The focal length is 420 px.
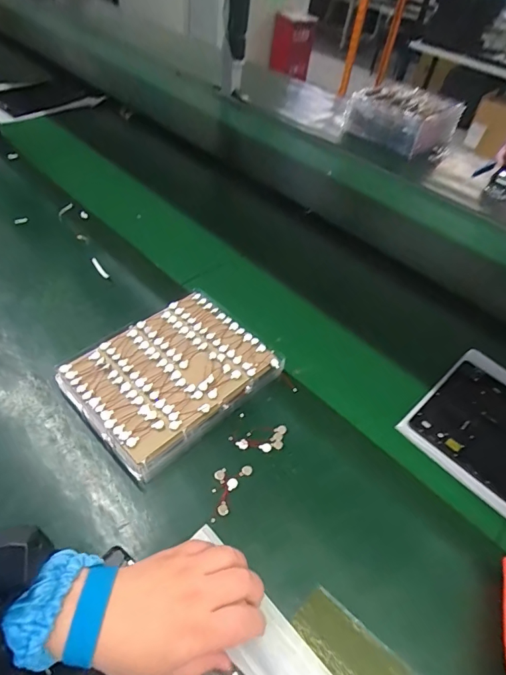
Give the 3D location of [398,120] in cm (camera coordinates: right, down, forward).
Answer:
(36.5, -54.3, 106.4)

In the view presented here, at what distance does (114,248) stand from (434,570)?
60.0cm

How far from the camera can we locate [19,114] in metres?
1.02

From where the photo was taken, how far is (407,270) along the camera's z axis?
0.81 meters

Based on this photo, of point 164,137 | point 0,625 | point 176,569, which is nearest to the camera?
point 0,625

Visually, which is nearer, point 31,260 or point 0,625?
point 0,625

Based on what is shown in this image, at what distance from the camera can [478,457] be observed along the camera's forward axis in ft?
1.59

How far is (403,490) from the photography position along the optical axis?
43.5 cm

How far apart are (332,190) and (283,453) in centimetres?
100.6

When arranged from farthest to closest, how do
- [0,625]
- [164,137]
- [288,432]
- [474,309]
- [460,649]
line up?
[164,137] → [474,309] → [288,432] → [460,649] → [0,625]

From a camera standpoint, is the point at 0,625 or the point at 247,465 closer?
the point at 0,625

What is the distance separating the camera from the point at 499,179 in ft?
3.12

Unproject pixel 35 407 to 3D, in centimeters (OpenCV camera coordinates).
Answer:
(-24.2, 7.8, 47.2)

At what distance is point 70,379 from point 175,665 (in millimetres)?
295

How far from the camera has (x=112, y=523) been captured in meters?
0.40

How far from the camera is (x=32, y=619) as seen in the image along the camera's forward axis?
269 mm

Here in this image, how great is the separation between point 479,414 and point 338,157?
904 millimetres

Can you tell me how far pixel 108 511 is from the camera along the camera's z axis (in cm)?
40.7

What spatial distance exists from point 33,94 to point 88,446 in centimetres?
102.9

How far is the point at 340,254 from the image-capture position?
0.83 m

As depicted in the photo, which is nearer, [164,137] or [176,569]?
[176,569]

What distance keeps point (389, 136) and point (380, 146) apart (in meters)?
0.03

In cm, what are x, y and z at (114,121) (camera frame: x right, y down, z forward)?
(-35.9, -55.7, 109.6)
